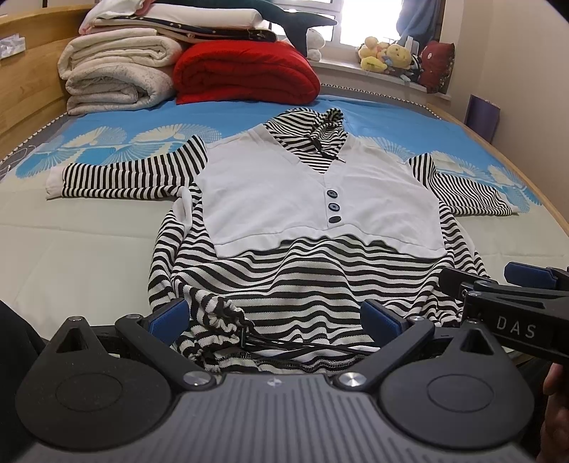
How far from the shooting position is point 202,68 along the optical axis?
81.2cm

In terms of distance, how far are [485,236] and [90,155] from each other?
973 millimetres

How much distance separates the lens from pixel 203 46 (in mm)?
799

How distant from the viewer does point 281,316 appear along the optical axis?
271mm

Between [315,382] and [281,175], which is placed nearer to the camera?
[315,382]

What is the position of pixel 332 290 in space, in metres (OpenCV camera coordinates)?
(0.062, 0.061, 0.303)

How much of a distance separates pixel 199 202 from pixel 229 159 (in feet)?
0.574

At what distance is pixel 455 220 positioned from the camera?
436mm

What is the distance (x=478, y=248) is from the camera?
397 millimetres

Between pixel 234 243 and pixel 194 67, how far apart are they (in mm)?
819

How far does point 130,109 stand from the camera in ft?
2.761

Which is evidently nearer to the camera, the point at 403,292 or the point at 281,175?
the point at 403,292

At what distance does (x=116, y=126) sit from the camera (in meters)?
0.712

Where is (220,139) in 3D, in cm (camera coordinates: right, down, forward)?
(-15.4, -25.5, 64.2)

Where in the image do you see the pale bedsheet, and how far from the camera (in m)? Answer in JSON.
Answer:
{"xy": [71, 249], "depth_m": 0.331}

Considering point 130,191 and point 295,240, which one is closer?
point 295,240

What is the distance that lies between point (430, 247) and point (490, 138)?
56.96 inches

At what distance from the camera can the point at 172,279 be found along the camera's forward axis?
25.1 cm
